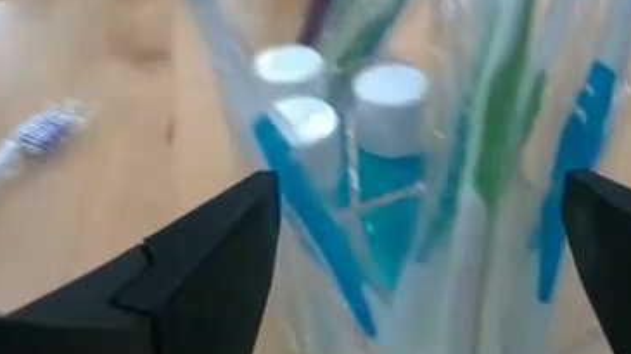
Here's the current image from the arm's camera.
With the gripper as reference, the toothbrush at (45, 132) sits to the left.
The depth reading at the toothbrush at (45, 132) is twenty-nine centimetres.
